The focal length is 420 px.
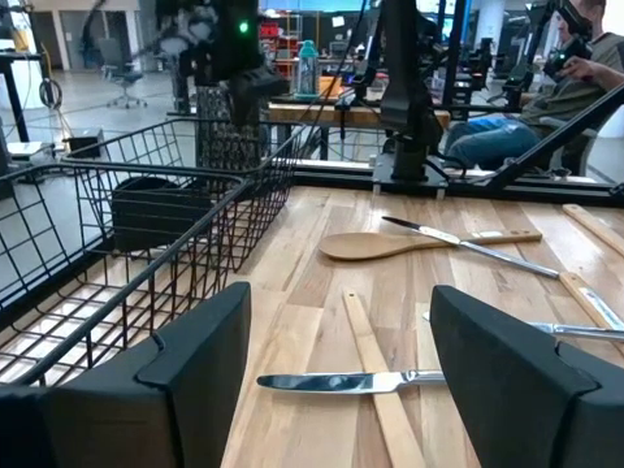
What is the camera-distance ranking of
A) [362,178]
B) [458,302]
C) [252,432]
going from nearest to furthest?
[458,302]
[252,432]
[362,178]

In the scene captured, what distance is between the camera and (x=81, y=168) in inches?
16.99

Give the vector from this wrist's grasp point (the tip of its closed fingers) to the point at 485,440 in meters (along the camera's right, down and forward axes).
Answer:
(0.025, 0.020, -0.028)

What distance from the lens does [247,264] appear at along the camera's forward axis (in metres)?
0.497

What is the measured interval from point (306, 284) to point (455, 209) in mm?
335

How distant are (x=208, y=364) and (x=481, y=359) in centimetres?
5.2

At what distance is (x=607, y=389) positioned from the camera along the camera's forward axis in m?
0.059

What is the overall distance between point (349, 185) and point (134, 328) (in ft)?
1.588

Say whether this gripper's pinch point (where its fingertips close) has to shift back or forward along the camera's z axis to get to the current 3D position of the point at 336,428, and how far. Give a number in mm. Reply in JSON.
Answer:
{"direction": "forward", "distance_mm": 174}

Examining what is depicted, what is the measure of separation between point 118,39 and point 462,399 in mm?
5497

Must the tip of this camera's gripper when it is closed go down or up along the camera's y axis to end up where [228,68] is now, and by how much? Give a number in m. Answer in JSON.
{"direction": "up", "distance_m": 0.209}

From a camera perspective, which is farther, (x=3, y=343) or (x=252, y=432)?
(x=3, y=343)

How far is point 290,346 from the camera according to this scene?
1.186ft

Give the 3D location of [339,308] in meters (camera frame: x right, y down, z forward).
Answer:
(0.027, 0.074, 0.415)

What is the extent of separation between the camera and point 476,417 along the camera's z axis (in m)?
0.085

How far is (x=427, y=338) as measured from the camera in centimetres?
37.4

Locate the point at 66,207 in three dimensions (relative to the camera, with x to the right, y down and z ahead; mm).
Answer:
(-1582, -172, 2675)

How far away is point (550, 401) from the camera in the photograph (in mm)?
63

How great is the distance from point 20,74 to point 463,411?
4573mm

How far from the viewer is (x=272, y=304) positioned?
421mm

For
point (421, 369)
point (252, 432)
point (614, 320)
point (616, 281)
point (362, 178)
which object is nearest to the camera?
point (252, 432)

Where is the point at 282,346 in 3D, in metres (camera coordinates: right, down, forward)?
(-0.025, 0.097, 0.361)

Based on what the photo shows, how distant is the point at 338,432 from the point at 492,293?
24.8 centimetres

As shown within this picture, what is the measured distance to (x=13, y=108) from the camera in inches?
137.89

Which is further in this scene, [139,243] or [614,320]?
[139,243]

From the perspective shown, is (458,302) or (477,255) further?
(477,255)

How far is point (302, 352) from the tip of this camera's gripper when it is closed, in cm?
25.8
